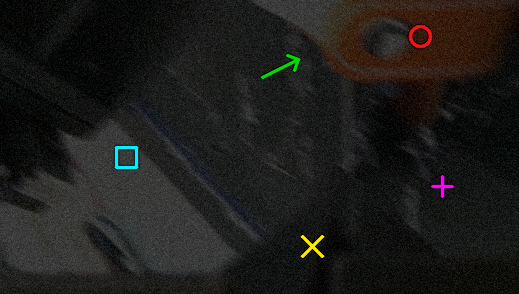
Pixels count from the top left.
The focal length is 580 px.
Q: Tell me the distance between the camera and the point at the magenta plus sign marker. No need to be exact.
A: 168 mm
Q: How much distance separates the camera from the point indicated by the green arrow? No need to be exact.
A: 204 mm
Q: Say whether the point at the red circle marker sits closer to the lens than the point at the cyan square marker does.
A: yes
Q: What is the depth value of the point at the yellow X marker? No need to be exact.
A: 89 mm
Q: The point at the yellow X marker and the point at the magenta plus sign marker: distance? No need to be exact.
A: 92 mm
